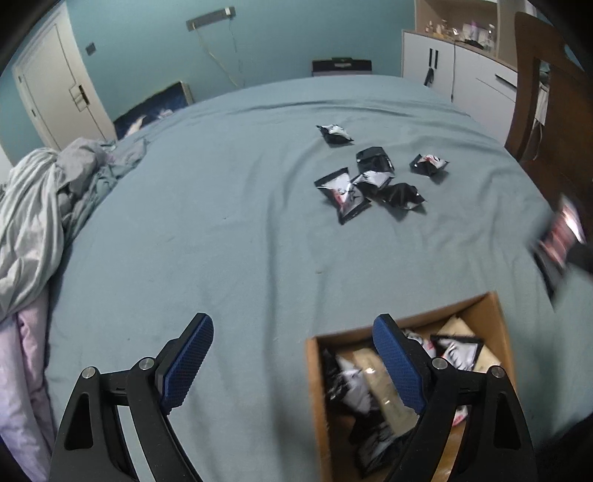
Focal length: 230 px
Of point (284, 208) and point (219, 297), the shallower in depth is point (219, 297).
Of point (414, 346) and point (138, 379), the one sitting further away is point (414, 346).
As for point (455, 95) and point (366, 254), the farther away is point (455, 95).
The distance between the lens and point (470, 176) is 31.0 centimeters.
